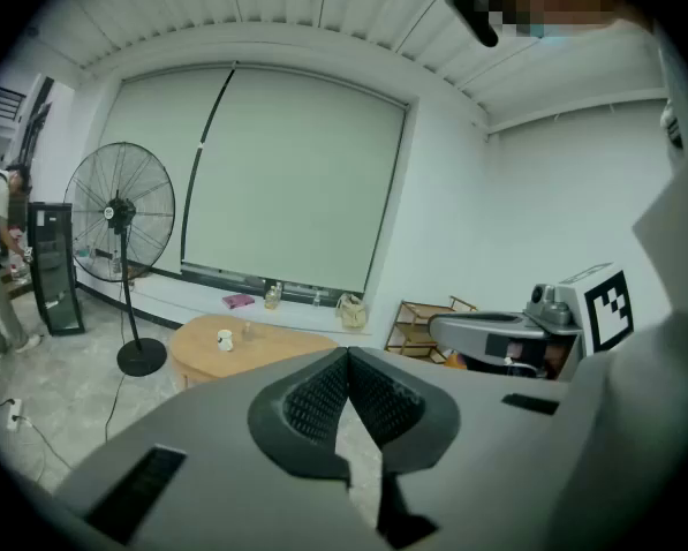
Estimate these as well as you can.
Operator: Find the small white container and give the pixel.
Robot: (222, 340)
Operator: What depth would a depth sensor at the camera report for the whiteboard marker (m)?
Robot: not in frame
